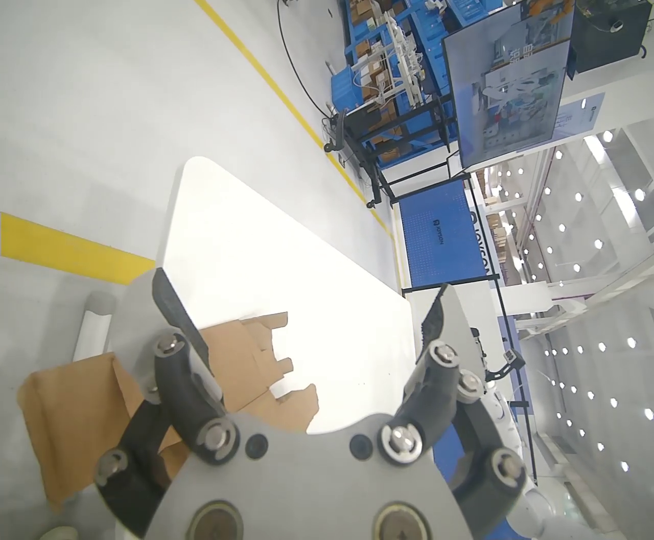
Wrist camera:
How far does pixel [334, 173] lie from the point of view of this shot?
2.20 meters.

What's the camera's distance to pixel [381, 264]?
2.88 meters.

Which object has the greater depth, pixel [449, 185] or pixel [59, 323]?
Pixel [449, 185].

what depth is pixel [56, 447] at
0.14 meters.

Are the camera and pixel [529, 289] separated by more than 10 meters?
No.

Looking at this photo, what's the depth of pixel [291, 108]?
1.76 meters.

What's the spatial distance between pixel [59, 323] and pixel [449, 185]?
4.21 meters.

What's the spatial distance between pixel [334, 173] and pixel [529, 289]?
4.40 meters.

